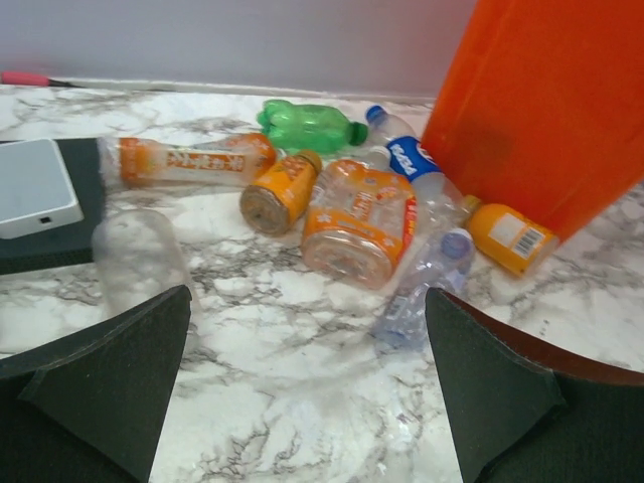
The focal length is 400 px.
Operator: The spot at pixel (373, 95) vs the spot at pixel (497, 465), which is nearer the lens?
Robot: The closer one is the spot at pixel (497, 465).
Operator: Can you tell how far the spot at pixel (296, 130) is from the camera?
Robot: The spot at pixel (296, 130) sits about 50 centimeters away.
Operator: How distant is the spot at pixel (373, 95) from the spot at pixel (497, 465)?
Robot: Estimated: 68 centimeters.
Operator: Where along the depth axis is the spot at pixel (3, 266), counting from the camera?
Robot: Its depth is about 35 centimeters.
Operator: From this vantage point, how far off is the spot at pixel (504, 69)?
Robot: 42 centimeters or so.
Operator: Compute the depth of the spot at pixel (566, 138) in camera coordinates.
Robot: Estimated at 41 centimeters.
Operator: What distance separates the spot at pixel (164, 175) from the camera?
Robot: 43 centimeters from the camera.
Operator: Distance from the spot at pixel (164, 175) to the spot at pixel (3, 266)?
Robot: That's roughly 17 centimeters.
